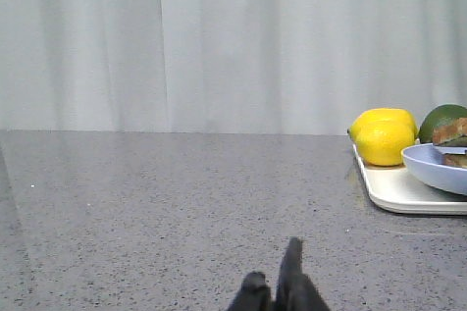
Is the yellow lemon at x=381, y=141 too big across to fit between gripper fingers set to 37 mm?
yes
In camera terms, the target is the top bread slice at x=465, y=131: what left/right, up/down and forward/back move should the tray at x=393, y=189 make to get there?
right: 53 mm, up: 53 mm, back: 59 mm
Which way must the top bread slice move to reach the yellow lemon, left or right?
left
